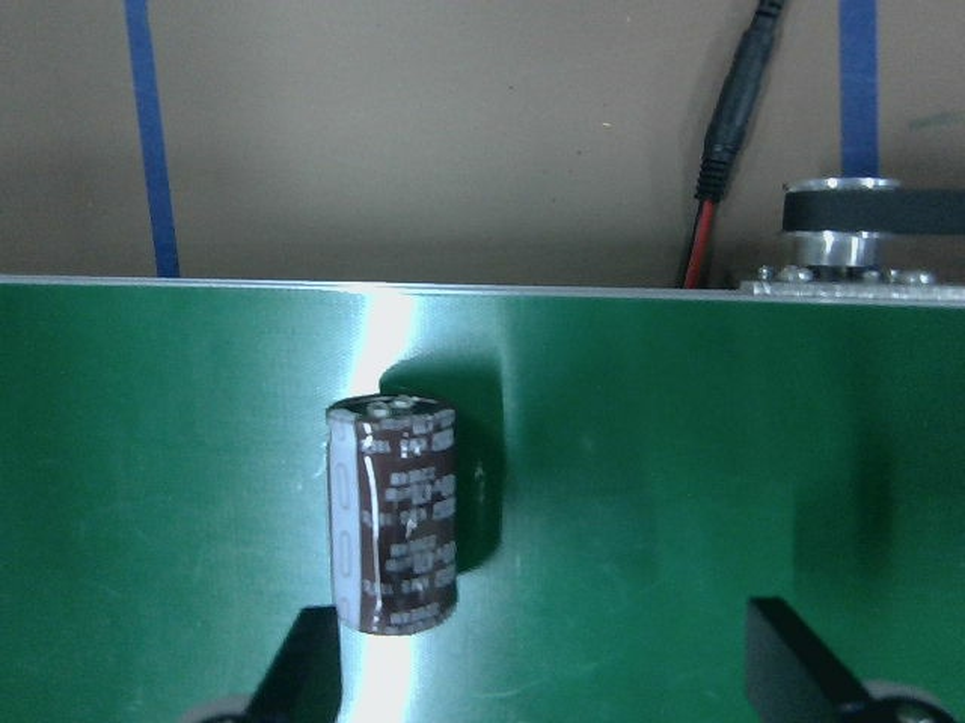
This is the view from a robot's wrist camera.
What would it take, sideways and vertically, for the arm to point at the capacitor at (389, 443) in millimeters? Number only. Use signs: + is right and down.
-33, -41
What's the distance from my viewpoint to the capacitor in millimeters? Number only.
155
